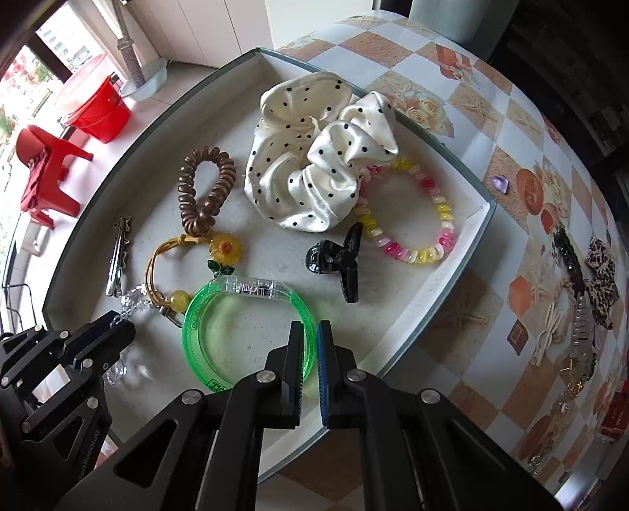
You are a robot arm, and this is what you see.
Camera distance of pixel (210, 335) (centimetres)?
13.5 centimetres

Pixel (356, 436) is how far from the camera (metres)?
0.129 metres

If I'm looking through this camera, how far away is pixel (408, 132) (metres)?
0.123 metres

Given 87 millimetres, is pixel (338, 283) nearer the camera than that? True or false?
false

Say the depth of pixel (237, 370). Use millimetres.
133 millimetres

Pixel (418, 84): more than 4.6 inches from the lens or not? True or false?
true

